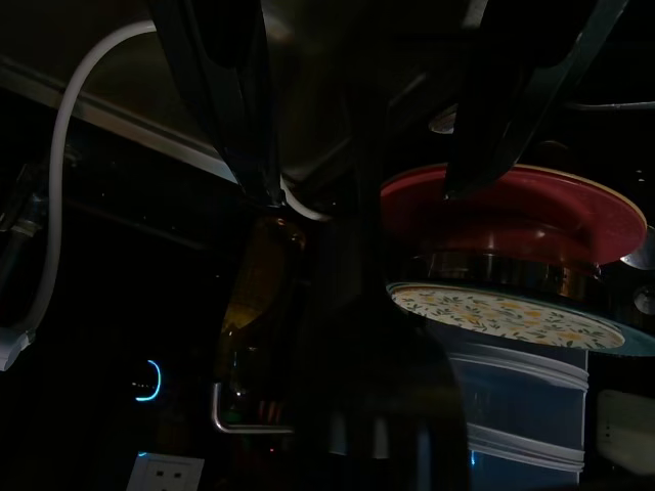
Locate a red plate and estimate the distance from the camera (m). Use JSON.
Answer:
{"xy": [512, 210], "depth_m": 0.329}

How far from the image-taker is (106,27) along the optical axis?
0.428 metres

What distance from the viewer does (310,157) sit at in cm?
44.6

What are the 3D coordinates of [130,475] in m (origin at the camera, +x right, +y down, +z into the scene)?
(-0.234, 0.266, 0.492)

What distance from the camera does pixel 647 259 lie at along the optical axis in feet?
1.249

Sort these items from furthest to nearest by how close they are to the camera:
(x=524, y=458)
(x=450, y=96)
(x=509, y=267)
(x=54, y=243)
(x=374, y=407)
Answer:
(x=524, y=458)
(x=54, y=243)
(x=509, y=267)
(x=450, y=96)
(x=374, y=407)

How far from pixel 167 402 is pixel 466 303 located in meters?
0.388

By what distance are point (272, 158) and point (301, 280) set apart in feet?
1.502

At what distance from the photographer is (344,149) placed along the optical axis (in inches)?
15.33

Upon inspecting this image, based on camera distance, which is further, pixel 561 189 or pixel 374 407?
pixel 561 189

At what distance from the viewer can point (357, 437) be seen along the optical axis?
12.1 centimetres

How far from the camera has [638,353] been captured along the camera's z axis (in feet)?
1.175

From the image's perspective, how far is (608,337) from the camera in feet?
1.124

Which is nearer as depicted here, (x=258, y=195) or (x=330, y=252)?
(x=258, y=195)

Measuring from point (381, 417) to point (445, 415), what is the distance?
0.017 meters

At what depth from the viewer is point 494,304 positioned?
33.6 cm

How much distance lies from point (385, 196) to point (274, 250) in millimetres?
239

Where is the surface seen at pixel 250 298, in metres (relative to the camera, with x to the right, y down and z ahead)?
(-0.095, 0.054, 0.526)
